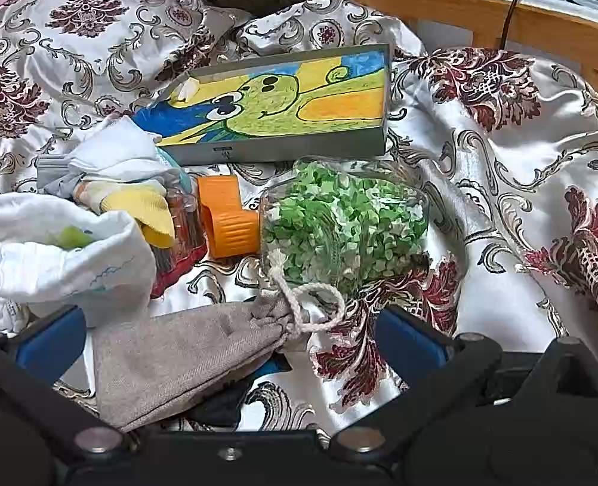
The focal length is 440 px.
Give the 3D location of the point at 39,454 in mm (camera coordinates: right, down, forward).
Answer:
(-34, 30, 48)

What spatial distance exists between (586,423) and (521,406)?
0.01 m

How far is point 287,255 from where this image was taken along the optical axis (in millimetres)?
344

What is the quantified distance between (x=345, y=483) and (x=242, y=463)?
0.01 meters

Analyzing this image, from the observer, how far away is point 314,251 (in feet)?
1.11

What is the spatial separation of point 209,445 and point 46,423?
0.085 feet

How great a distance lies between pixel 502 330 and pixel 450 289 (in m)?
0.07

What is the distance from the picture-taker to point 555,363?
8.0 centimetres

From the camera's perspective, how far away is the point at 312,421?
0.26m

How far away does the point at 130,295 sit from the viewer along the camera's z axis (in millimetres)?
319

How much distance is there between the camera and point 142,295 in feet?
1.07

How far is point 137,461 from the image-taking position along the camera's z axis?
52mm

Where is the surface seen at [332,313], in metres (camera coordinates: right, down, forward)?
(0.025, 0.051, 0.322)

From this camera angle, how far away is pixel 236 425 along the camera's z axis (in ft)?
0.82

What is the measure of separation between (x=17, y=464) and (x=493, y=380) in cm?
8.9

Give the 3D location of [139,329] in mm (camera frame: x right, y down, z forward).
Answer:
(-115, 64, 304)

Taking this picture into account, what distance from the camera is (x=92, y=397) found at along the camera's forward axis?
0.26m
